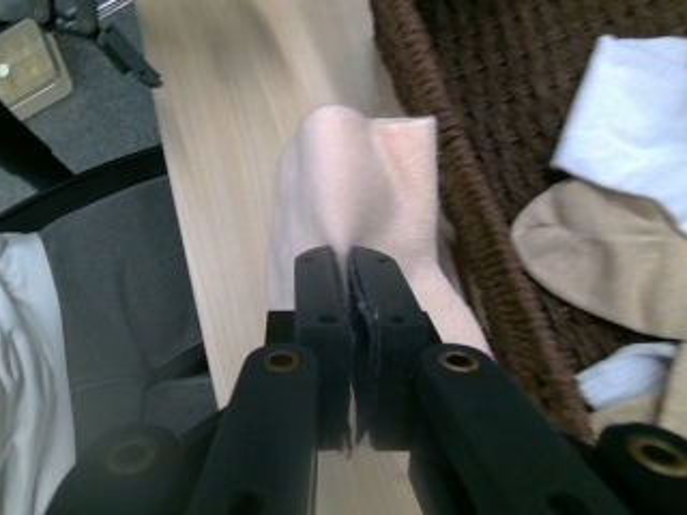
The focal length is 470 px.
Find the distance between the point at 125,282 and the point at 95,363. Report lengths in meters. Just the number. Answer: 0.072
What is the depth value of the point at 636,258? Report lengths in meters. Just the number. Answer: 0.238
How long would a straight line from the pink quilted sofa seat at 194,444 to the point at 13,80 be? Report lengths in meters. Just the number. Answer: Not found.
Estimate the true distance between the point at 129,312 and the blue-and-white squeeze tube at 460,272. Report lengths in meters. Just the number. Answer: Not in this picture.
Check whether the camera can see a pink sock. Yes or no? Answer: Yes.
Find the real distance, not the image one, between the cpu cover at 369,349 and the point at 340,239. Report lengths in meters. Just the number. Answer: Not in this picture.
